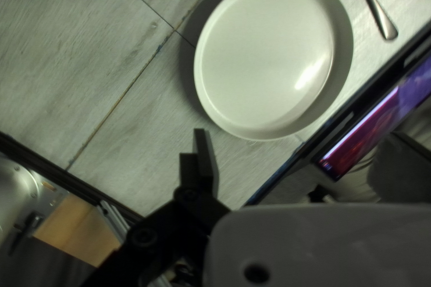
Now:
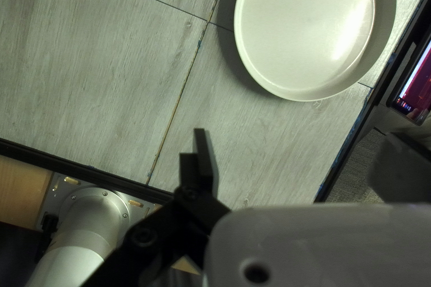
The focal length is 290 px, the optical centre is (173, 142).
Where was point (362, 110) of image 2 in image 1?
[289, 159]
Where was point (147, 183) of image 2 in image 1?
[67, 169]
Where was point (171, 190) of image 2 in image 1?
[91, 183]
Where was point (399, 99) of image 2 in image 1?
[322, 160]
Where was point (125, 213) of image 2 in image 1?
[34, 193]
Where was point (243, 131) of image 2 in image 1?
[177, 146]
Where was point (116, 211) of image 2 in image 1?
[25, 189]
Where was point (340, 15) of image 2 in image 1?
[298, 68]
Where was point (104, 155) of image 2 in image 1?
[27, 129]
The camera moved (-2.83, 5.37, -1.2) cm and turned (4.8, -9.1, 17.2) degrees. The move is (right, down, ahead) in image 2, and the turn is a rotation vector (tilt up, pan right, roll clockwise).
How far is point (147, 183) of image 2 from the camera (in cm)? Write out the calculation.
Match in image 1: (67, 169)
Lens distortion: small
Without the rotation = (67, 169) rotated by (-4.8, 9.1, -17.2) degrees = (131, 215)
Shift in y = 215 - 183 = 32 px
Pixels from centre = 215 - 142 = 73 px
Depth = (focal length × move down - pixels from centre × move ahead) / shift = (290 × 5.37 - 73 × (-1.2)) / 32 = (1557.3 - (-87.6)) / 32 = 1644.9 / 32 = 51.4 cm
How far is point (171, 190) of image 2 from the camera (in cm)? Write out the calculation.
Match in image 1: (91, 183)
Lens distortion: small
Without the rotation = (91, 183) rotated by (-4.8, 9.1, -17.2) degrees = (156, 222)
Shift in y = 222 - 190 = 32 px
Pixels from centre = 222 - 142 = 80 px
Depth = (focal length × move down - pixels from centre × move ahead) / shift = (290 × 5.37 - 80 × (-1.2)) / 32 = (1557.3 - (-96)) / 32 = 1653.3 / 32 = 51.7 cm
